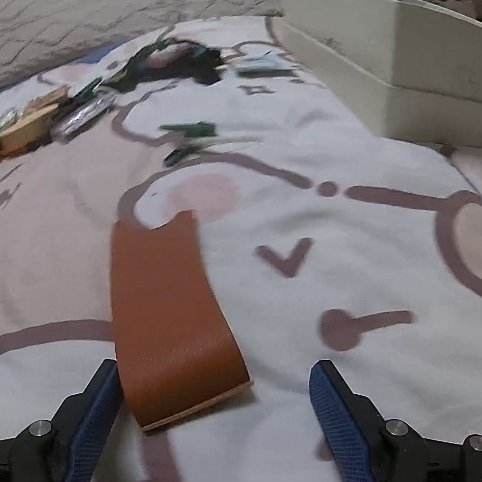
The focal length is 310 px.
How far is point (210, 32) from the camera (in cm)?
38.2
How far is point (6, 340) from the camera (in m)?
0.138
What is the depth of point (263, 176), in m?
0.180
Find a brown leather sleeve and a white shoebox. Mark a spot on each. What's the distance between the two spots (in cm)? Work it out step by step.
Brown leather sleeve: at (180, 361), depth: about 10.2 cm
White shoebox: at (423, 73), depth: about 15.2 cm
Difference in the image plane: about 24.1 cm
Depth difference = 15.2 - 10.2 = 5.0 cm
Total distance = sqrt(difference in the image plane^2 + depth difference^2) = sqrt(24.1^2 + 5.0^2) = 24.6 cm
